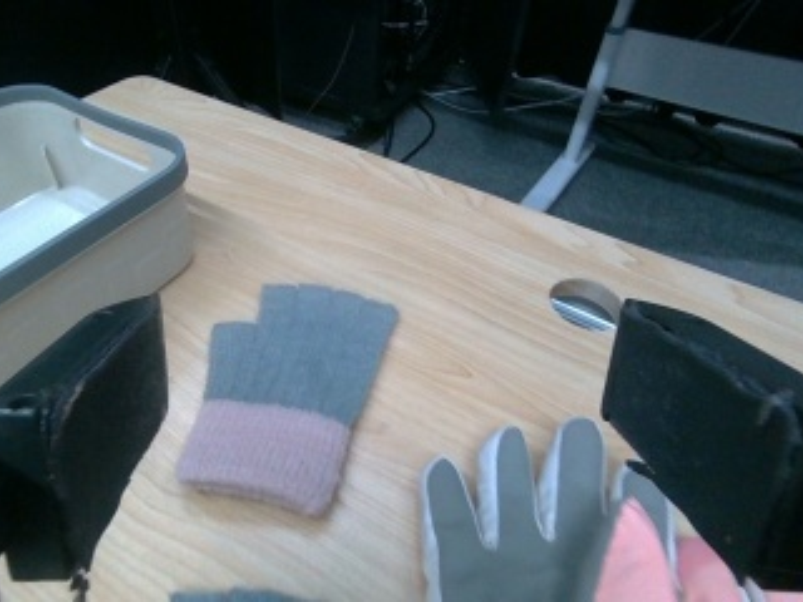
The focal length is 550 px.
the pink cuff at pixel (262,447) z distance from camera - 280 millimeters
the glove at pixel (555,545) camera range - 234 millimeters
the pink cuff at pixel (262,447) measured length - 79 millimeters
